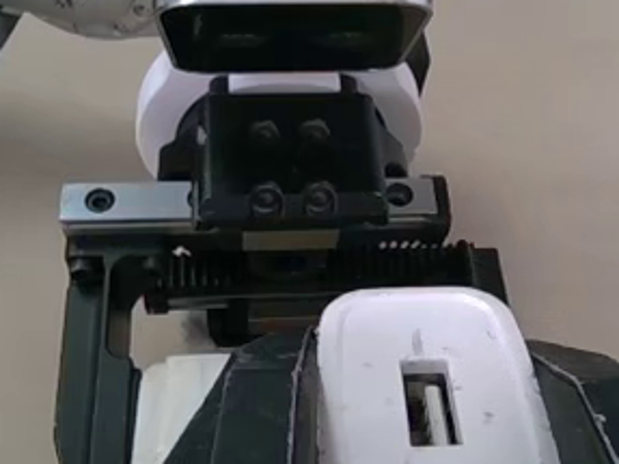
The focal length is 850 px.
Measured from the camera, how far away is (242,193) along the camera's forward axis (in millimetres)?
163

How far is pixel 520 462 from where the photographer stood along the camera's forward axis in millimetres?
76

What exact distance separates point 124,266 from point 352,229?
4.9 cm

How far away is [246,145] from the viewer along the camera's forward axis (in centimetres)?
16.6

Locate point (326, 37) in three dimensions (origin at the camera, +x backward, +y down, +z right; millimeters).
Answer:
(-138, -31, 3)

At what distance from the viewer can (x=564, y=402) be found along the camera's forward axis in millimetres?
78

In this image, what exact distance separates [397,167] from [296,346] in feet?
0.326

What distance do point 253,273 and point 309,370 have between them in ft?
0.304

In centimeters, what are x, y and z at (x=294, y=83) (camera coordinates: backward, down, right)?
(-17.2, -2.9, -0.3)

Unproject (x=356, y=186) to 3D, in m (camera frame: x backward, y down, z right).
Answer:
(-0.166, -0.009, 0.009)

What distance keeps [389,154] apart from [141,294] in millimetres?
60

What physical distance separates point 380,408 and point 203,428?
19 millimetres

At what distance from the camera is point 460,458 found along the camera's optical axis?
7.7 cm

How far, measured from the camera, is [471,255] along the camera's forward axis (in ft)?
0.576

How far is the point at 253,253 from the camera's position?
173 millimetres

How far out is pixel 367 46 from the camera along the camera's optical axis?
0.471 feet

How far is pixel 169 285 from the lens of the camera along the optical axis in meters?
0.180
